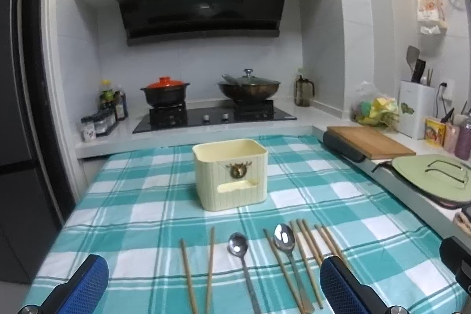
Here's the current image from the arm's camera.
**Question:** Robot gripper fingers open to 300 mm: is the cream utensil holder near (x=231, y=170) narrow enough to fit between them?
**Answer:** yes

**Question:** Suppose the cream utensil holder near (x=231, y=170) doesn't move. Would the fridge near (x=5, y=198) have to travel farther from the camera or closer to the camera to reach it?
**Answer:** closer

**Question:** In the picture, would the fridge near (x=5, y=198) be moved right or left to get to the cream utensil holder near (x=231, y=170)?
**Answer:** right

